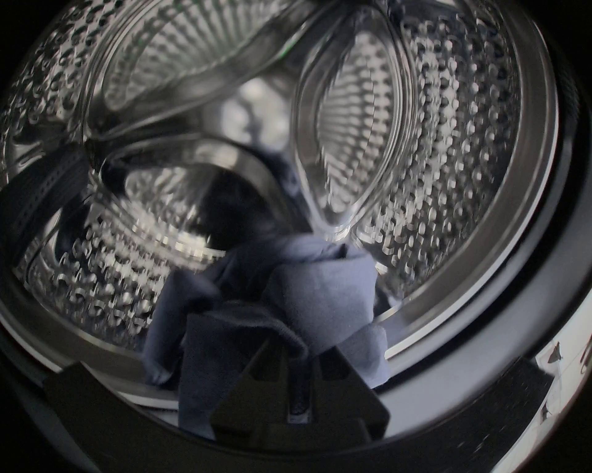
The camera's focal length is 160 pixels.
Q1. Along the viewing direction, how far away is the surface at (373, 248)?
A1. Approximately 29.4 cm

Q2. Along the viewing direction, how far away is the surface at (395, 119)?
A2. Approximately 21.7 cm

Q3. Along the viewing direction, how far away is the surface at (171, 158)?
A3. Approximately 16.4 cm

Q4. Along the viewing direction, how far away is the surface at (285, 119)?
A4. Approximately 16.3 cm

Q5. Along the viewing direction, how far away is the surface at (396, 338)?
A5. Approximately 10.5 cm

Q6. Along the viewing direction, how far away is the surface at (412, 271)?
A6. Approximately 22.2 cm

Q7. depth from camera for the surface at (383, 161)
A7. Approximately 27.4 cm

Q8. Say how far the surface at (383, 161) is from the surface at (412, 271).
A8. Approximately 21.3 cm

